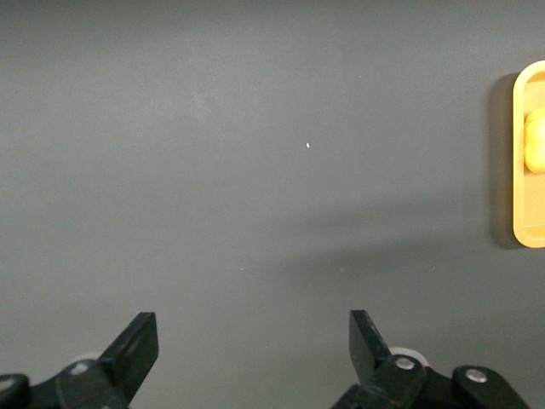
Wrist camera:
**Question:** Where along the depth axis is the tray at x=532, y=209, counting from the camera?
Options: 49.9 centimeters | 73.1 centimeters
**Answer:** 49.9 centimeters

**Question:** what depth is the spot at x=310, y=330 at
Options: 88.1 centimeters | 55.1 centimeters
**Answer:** 55.1 centimeters

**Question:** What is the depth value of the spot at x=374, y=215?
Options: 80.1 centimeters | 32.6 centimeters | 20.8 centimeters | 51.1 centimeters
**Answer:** 51.1 centimeters

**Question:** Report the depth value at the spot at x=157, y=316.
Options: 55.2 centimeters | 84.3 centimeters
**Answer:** 55.2 centimeters

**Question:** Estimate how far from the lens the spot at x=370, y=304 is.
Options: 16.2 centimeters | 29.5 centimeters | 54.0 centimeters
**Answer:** 54.0 centimeters

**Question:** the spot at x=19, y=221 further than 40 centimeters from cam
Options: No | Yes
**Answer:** Yes

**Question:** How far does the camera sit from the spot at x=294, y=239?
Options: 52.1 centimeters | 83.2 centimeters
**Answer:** 52.1 centimeters

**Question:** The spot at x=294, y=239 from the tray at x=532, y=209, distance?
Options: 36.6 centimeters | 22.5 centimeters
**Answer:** 36.6 centimeters

